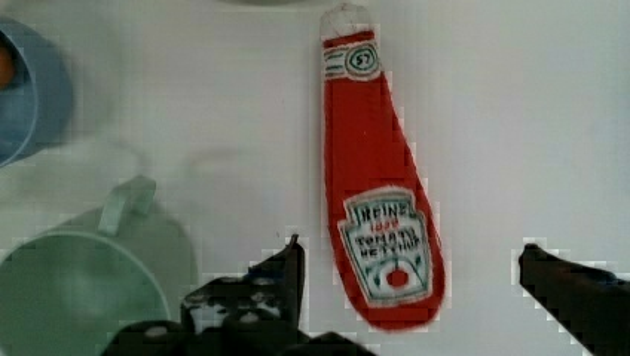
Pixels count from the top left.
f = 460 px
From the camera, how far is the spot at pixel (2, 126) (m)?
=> approx. 0.324 metres
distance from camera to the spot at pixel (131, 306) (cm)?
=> approx. 32.2 centimetres
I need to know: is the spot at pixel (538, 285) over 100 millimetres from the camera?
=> yes
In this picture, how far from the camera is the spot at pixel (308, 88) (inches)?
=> approx. 13.5 inches
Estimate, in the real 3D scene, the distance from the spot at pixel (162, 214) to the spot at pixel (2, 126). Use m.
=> approx. 0.128 metres
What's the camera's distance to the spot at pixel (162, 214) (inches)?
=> approx. 13.0 inches
